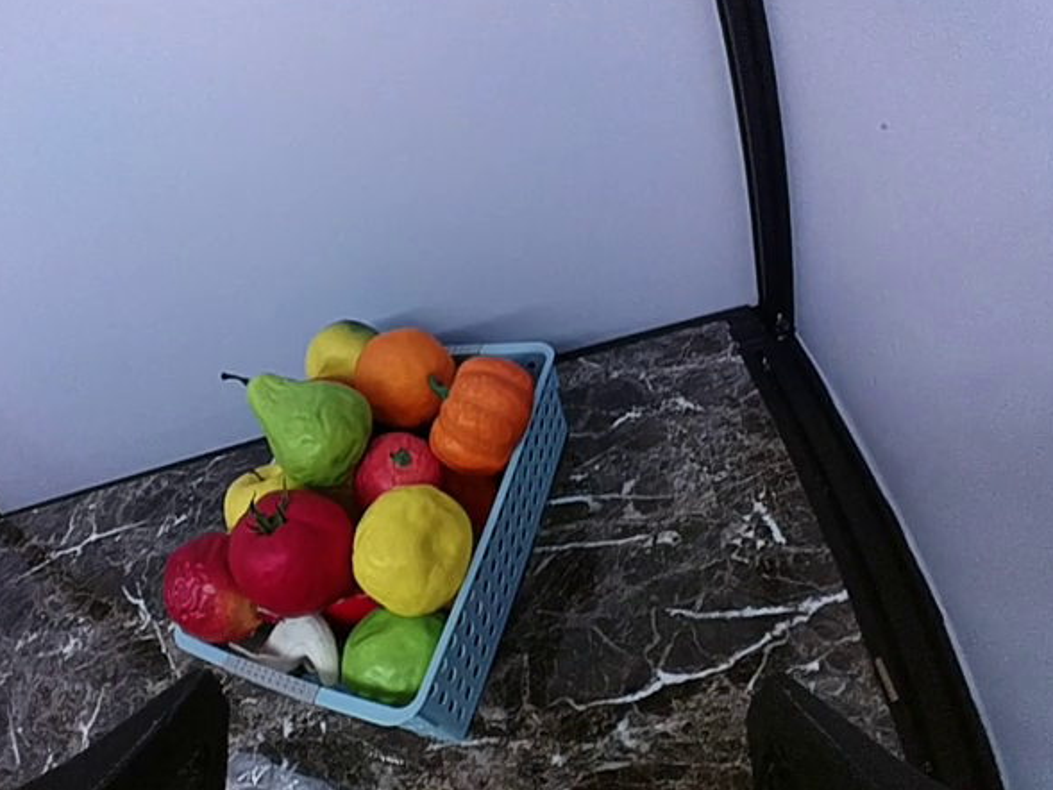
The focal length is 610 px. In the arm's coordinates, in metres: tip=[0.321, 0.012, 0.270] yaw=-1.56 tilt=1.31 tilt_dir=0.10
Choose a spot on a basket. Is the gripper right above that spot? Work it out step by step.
Basket: pixel (442, 708)
Spot straight below the gripper: below the image
Error right in the image ≈ -0.097 m
Error up in the image ≈ 0.085 m
Image right, in the arm's axes = (cos(yaw), sin(yaw)) = (cos(-1.56), sin(-1.56)) = (0.011, -1.000)
Image up, in the arm's axes = (-sin(yaw), cos(yaw)) = (1.000, 0.011)
Move = error right × image right + error up × image up = -0.097 × (0.011, -1.000) + 0.085 × (1.000, 0.011) = (0.084, 0.098) m
Target = tip + move = (0.321, 0.012) + (0.084, 0.098) = (0.405, 0.110) m
Distance to move = √(0.084² + 0.098²) = 0.129 m
Lined up (within 0.02 m)? 0.129 ≥ 0.02, so no
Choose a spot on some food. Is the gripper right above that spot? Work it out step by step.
Food: pixel (415, 533)
Spot straight below the gripper: below the image
Error right in the image ≈ -0.087 m
Error up in the image ≈ 0.157 m
Image right, in the arm's axes = (cos(yaw), sin(yaw)) = (cos(-1.56), sin(-1.56)) = (0.011, -1.000)
Image up, in the arm's axes = (-sin(yaw), cos(yaw)) = (1.000, 0.011)
Move = error right × image right + error up × image up = -0.087 × (0.011, -1.000) + 0.157 × (1.000, 0.011) = (0.156, 0.089) m
Target = tip + move = (0.321, 0.012) + (0.156, 0.089) = (0.477, 0.101) m
Distance to move = √(0.156² + 0.089²) = 0.180 m
Lined up (within 0.02 m)? 0.180 ≥ 0.02, so no
